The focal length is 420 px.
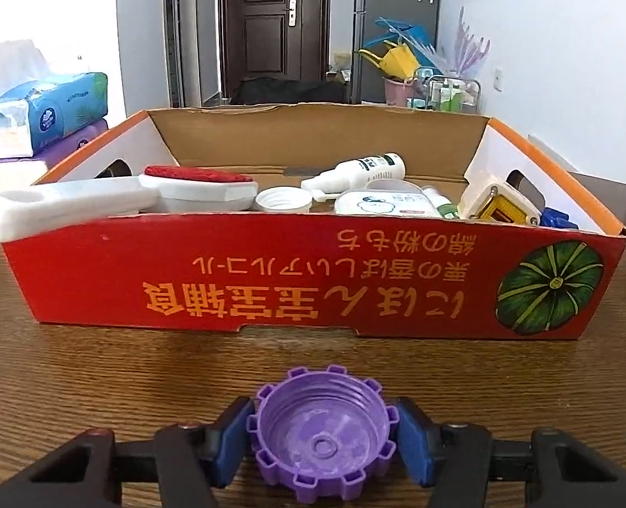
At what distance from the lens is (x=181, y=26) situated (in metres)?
3.255

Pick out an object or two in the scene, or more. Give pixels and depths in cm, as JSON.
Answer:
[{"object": "desk", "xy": [47, 378], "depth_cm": 17.6}, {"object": "red box", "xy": [311, 280], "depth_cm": 18.4}, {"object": "purple notched cap", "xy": [323, 441], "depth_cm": 13.7}]

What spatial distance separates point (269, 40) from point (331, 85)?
3.099m

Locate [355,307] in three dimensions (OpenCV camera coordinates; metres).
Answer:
(0.020, 0.025, 0.192)

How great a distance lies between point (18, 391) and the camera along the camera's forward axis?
16.7 centimetres

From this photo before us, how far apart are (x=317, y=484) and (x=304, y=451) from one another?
1.9 cm

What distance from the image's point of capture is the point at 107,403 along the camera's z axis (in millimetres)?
166

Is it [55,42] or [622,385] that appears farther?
[55,42]

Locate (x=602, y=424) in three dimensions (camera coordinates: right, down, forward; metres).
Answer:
(0.138, 0.077, 0.151)

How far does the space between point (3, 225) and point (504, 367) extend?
8.60 inches

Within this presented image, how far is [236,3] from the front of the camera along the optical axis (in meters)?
3.826

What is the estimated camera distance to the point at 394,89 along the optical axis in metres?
2.411

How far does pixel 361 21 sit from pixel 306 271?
2.788 metres

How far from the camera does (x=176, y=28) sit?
312.5 centimetres

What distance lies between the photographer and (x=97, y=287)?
0.190 meters

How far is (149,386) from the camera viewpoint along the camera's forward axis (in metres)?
0.176

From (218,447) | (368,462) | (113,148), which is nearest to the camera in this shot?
(218,447)

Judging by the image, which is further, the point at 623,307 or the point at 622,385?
the point at 623,307
